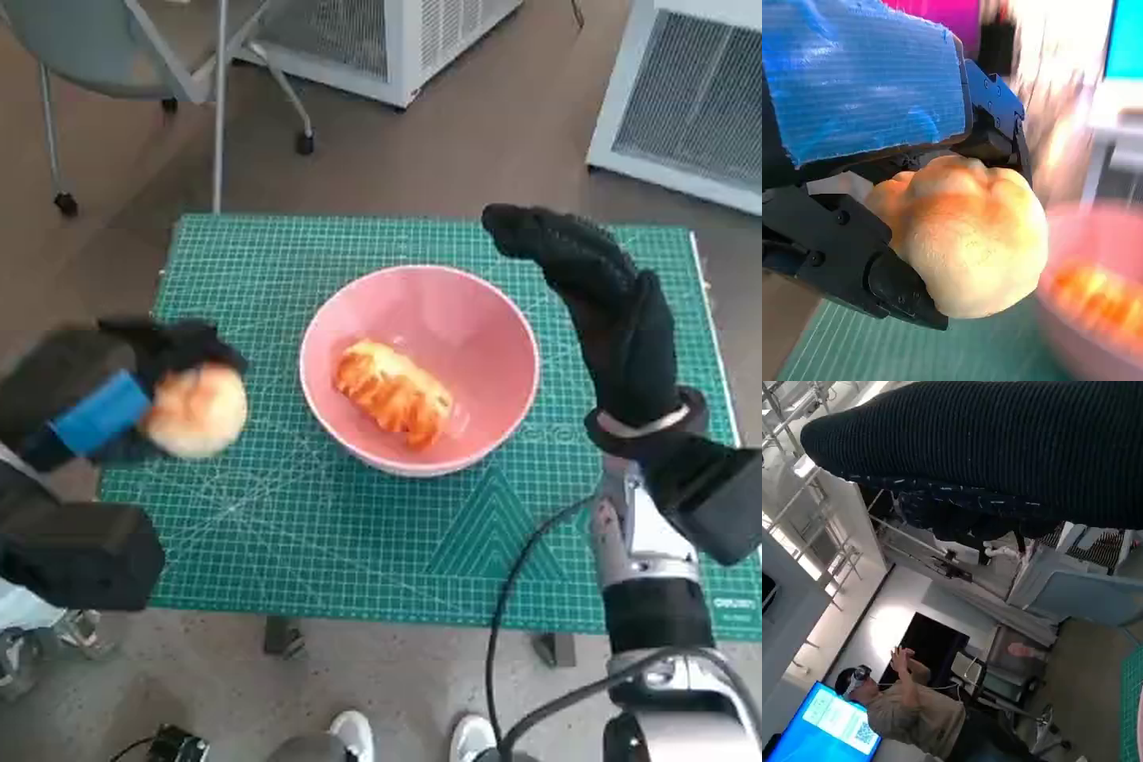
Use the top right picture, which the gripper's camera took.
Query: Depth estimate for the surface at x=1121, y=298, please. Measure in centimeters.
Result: I'd say 23.3 cm.
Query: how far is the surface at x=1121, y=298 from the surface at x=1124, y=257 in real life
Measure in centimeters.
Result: roughly 9.2 cm
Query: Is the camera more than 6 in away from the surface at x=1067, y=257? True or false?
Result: true
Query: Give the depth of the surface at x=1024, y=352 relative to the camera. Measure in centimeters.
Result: Looks like 26.9 cm.
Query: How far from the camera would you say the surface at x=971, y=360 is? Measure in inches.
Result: Looks like 10.2 in.
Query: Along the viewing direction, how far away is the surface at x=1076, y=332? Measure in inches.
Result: Around 7.3 in.
